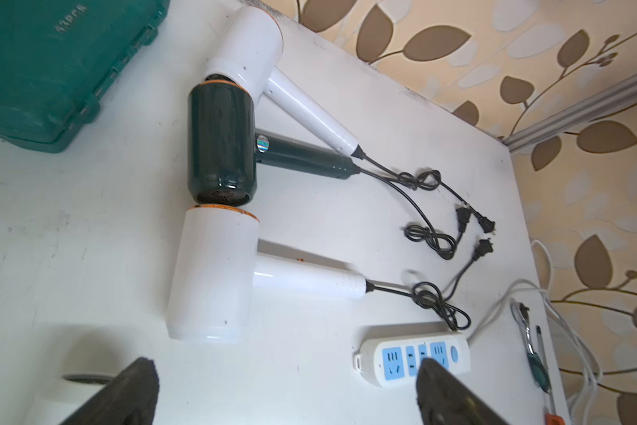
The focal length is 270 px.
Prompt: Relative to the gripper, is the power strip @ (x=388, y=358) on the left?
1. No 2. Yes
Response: 1

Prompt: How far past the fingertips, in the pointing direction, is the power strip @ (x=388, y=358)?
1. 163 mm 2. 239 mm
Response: 1

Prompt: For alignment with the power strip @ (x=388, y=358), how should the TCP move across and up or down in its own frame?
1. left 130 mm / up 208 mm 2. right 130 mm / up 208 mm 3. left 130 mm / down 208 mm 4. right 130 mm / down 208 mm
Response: 4

